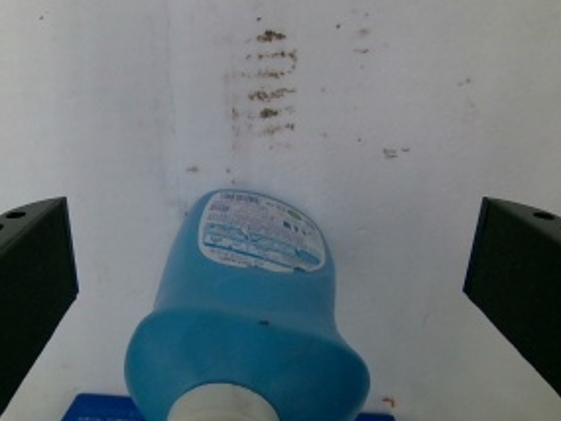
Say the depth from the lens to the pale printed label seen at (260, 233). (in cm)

Roughly 21.2cm.

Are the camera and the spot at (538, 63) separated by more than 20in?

no

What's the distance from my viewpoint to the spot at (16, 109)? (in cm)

Its depth is about 25.8cm.

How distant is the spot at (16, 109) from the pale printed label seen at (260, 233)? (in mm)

Roughly 184mm.

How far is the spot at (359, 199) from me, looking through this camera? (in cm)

Estimated at 28.5cm.

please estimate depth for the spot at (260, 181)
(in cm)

That's 27.9cm.

